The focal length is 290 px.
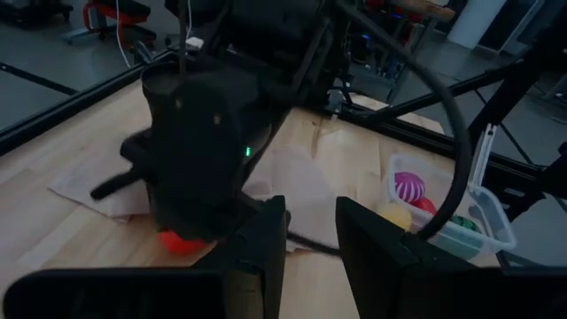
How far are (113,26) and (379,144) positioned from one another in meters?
2.847

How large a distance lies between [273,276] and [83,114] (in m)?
0.528

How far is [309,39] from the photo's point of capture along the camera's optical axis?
0.669 ft

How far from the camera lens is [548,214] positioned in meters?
2.108

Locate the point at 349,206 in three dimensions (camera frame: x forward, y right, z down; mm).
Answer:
(94, 21, 15)

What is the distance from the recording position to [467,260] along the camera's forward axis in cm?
39.8

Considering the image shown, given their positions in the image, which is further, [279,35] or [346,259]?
[279,35]

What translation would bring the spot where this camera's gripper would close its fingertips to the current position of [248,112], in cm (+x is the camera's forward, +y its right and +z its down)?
(6.5, -3.3, -4.9)

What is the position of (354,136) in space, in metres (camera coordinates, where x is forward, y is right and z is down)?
(0.640, 0.154, -0.058)

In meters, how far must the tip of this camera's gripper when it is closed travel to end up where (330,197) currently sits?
0.364

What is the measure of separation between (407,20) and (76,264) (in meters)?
3.619

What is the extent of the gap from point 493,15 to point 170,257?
5952mm

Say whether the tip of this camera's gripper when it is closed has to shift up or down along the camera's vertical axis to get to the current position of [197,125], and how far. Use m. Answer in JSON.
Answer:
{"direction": "up", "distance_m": 0.040}

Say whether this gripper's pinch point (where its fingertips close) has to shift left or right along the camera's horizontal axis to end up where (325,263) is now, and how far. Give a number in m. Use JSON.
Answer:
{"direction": "right", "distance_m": 0.042}

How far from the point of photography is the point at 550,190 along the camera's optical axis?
659 millimetres

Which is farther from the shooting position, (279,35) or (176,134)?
(279,35)

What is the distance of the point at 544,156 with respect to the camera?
9.298 ft

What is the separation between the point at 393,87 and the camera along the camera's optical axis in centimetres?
256.0

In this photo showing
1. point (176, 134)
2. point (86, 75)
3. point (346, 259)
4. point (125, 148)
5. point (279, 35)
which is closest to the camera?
point (346, 259)

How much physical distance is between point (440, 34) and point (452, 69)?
172.9 cm

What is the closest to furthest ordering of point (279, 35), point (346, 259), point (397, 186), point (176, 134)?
point (346, 259) → point (176, 134) → point (279, 35) → point (397, 186)

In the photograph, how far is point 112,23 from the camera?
2.557 m

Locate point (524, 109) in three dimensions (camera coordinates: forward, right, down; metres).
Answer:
(3.823, 3.227, -0.711)

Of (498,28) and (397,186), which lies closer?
(397,186)

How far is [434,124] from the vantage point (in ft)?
2.572

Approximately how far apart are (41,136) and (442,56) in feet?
17.142

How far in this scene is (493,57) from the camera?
5.129 meters
